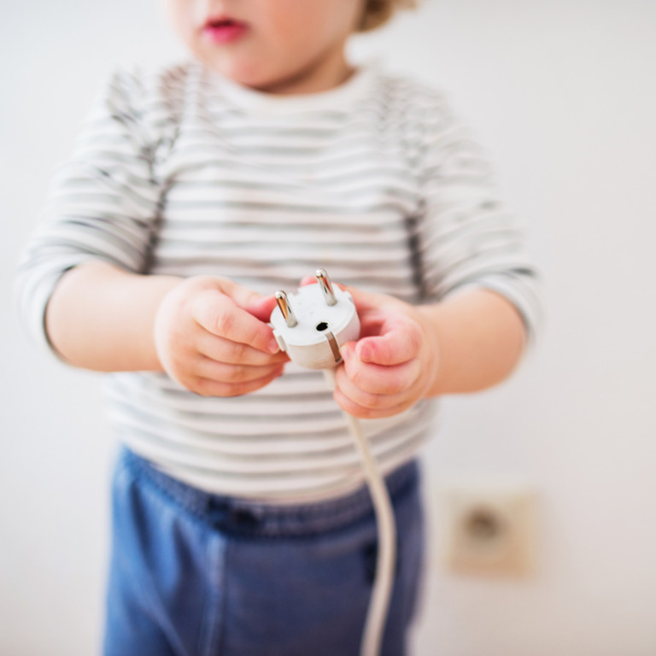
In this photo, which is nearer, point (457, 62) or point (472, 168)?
point (472, 168)

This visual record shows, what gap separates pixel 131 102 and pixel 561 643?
2.54 ft

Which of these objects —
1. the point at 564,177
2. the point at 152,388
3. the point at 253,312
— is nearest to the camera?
the point at 253,312

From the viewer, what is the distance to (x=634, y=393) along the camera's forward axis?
0.63 metres

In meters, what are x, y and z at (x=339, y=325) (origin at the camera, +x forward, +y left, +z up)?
(0.27, -0.01, 0.00)

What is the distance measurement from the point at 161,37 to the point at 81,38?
0.09 m

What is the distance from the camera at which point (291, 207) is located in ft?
1.47

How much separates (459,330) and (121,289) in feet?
0.77

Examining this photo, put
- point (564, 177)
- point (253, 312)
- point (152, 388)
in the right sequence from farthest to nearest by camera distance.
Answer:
point (564, 177)
point (152, 388)
point (253, 312)

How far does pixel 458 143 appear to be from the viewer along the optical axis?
0.49 metres

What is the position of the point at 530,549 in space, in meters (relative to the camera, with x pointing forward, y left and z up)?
(0.67, -0.24, -0.27)

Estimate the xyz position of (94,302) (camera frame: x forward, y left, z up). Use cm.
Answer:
(37, 16, 2)

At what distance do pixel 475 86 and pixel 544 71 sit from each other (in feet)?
0.24

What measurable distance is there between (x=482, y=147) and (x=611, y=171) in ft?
0.61

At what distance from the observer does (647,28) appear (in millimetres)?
574

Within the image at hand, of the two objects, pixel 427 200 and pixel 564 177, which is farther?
pixel 564 177

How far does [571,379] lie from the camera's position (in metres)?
0.64

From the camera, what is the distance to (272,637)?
1.58 ft

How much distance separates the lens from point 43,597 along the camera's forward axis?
71cm

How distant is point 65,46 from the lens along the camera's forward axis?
25.0 inches

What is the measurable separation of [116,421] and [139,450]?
0.03 m

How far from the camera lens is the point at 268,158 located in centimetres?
47

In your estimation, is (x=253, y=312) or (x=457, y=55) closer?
(x=253, y=312)
